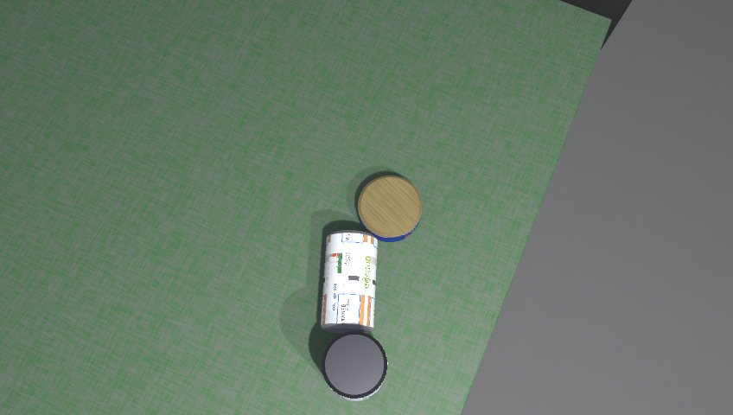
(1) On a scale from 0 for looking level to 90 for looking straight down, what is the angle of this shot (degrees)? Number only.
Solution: 73
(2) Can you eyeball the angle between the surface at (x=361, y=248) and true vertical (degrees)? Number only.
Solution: 65
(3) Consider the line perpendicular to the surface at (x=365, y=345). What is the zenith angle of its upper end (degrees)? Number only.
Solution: 0
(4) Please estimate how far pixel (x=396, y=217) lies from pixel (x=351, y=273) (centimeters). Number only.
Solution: 10
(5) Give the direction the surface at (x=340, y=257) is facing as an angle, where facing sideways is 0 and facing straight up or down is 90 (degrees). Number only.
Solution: 67
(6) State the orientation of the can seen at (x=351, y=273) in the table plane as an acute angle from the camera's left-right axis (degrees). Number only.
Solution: 87
